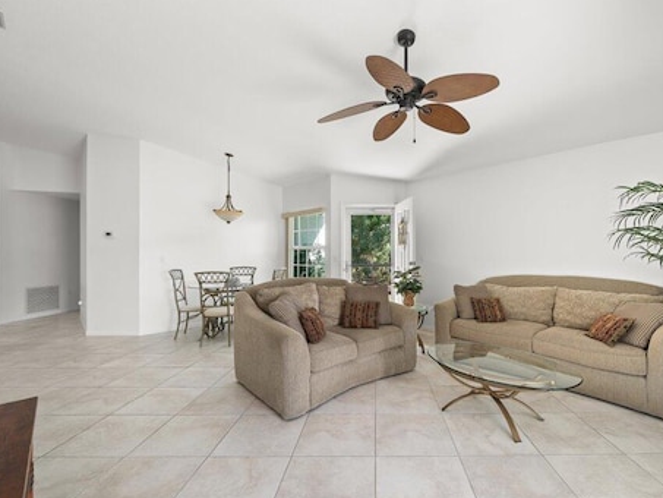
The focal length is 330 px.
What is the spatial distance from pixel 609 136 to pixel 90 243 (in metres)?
6.73

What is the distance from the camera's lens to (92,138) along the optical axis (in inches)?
206

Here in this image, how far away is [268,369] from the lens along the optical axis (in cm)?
255

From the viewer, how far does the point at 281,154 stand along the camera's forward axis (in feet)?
16.5

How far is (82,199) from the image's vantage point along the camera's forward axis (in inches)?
227

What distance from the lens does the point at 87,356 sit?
415 cm

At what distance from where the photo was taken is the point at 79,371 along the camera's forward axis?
11.9ft

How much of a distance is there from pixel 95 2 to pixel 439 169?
3.89 meters

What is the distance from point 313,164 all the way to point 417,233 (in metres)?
2.00

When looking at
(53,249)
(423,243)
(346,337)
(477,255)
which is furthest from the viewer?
(53,249)

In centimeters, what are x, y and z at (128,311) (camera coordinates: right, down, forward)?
(-278, 89, 518)

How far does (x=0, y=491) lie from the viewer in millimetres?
794

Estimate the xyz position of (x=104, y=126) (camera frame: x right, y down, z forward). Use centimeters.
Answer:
(-286, -158, 487)

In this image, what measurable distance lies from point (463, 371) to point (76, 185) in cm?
712

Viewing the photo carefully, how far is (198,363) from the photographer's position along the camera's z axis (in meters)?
3.74

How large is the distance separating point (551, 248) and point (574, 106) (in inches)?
65.4

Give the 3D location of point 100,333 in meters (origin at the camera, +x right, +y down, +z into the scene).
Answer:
(-3.15, 1.20, 5.20)

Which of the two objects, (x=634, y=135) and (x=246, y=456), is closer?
(x=246, y=456)

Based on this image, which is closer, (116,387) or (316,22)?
(316,22)

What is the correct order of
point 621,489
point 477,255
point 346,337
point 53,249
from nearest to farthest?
point 621,489
point 346,337
point 477,255
point 53,249

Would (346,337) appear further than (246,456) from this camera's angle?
Yes

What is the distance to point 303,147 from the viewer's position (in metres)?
4.59

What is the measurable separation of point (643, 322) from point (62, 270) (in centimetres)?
910
